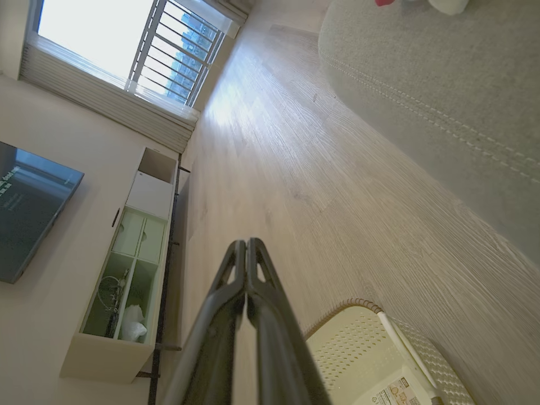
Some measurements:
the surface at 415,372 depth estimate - 13.4 inches.
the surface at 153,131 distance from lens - 135.5 inches.
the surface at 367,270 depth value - 24.9 inches.
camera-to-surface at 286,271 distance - 34.6 inches.
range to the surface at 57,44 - 113.9 inches.
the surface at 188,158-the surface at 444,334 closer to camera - The surface at 444,334.
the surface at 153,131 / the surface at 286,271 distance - 125.5 inches.
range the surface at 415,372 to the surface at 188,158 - 121.9 inches.
